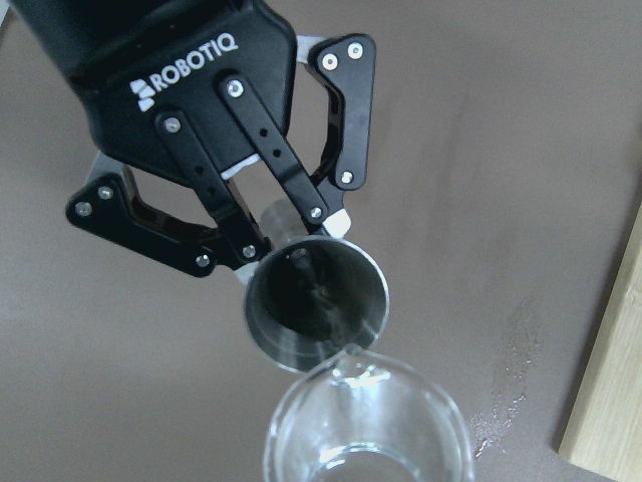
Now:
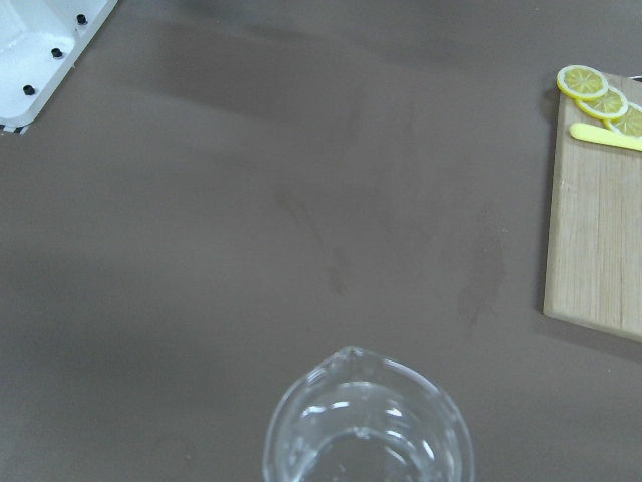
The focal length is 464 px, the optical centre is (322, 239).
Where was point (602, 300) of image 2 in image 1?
[631, 455]
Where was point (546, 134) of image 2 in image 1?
[628, 197]
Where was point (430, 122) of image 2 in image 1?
[473, 168]
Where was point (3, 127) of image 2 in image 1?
out of view
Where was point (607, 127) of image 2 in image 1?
out of view
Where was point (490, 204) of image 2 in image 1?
[527, 303]
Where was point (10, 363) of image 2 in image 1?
out of view
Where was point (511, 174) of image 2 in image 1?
[565, 259]
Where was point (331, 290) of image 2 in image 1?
hidden
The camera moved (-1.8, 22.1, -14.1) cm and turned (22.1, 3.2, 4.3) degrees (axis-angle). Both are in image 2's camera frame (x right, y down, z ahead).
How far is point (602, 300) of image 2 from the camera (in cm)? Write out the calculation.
Same point in image 1: (631, 455)
Lens distortion: small
Without the rotation = (631, 455) rotated by (-22.1, -3.2, -4.3) degrees = (707, 685)
Shift in y = 685 - 300 = 385 px
Pixels from centre = 685 - 239 = 446 px
Depth = (focal length * move down - pixels from centre * move ahead) / shift = (464 * 22.1 - 446 * (-14.1)) / 385 = (10254.4 - (-6288.6)) / 385 = 16543 / 385 = 43.0 cm
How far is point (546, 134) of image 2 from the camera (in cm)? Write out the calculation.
Same point in image 1: (628, 197)
Lens distortion: small
Without the rotation = (628, 197) rotated by (-22.1, -3.2, -4.3) degrees = (603, 356)
Shift in y = 356 - 134 = 222 px
Pixels from centre = 356 - 239 = 117 px
Depth = (focal length * move down - pixels from centre * move ahead) / shift = (464 * 22.1 - 117 * (-14.1)) / 222 = (10254.4 - (-1649.7)) / 222 = 11904.1 / 222 = 53.6 cm
